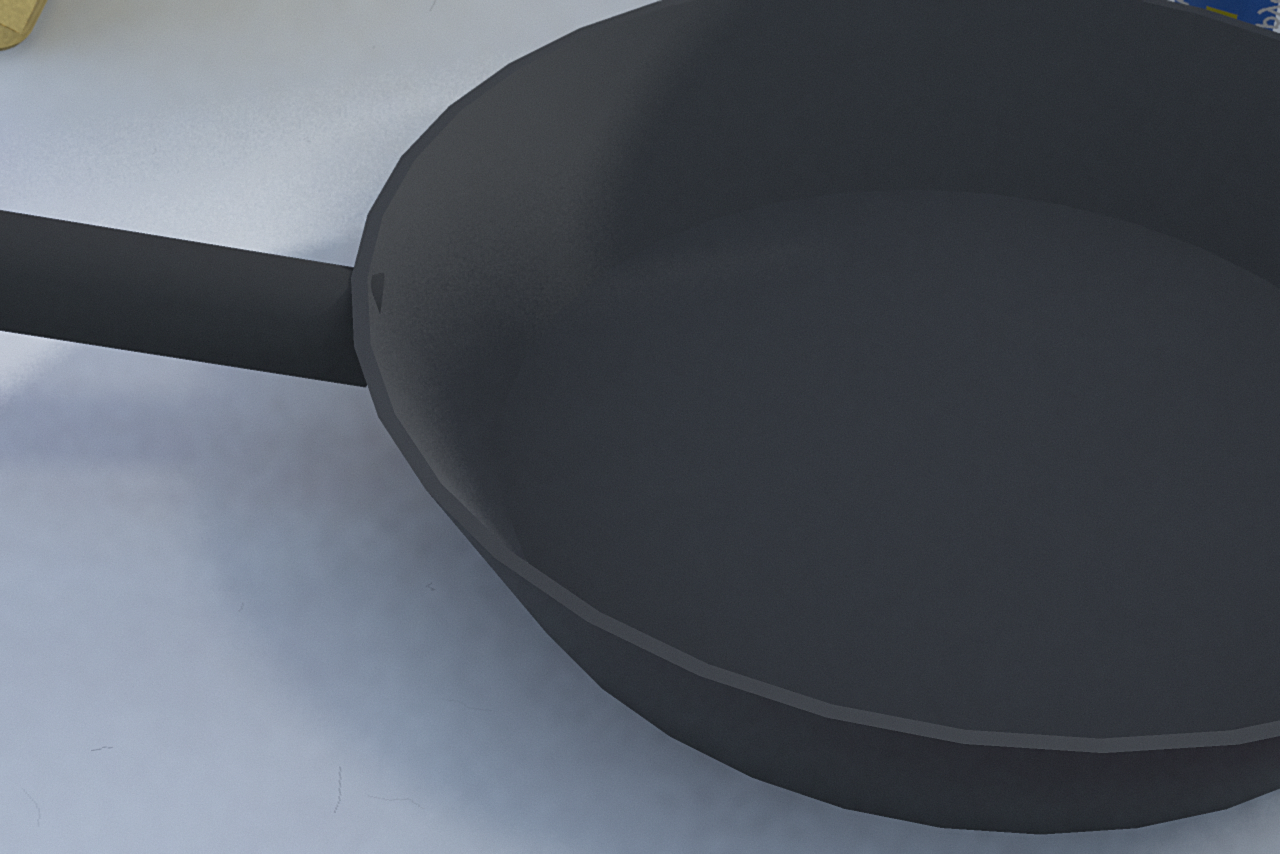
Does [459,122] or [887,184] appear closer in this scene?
[459,122]

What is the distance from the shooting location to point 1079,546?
0.48m

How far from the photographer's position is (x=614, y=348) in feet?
1.72

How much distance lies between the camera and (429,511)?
1.600 feet

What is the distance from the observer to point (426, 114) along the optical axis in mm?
598

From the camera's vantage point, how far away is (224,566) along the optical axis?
1.554 feet

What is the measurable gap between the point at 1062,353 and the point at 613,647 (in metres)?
0.16

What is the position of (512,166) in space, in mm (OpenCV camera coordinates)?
(-26, -54, 525)

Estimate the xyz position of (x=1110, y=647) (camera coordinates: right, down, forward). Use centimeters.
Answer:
(8.5, 4.0, 45.8)

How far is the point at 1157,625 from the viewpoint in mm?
463

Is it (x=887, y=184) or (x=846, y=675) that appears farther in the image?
(x=887, y=184)

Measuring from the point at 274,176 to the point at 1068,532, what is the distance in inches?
8.03

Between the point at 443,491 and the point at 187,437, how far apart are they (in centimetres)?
9.8

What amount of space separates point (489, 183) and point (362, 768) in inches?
5.44

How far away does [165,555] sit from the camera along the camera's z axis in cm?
47.6

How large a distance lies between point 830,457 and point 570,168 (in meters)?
0.09

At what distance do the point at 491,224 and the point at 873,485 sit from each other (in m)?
0.10

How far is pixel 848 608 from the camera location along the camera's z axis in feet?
1.52

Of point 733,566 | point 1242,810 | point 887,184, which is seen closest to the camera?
point 1242,810

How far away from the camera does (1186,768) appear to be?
15.52 inches

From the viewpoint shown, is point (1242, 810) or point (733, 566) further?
point (733, 566)

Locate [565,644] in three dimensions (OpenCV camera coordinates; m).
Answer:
(-0.013, 0.037, 0.437)

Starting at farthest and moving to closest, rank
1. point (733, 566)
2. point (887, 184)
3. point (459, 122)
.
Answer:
point (887, 184)
point (459, 122)
point (733, 566)
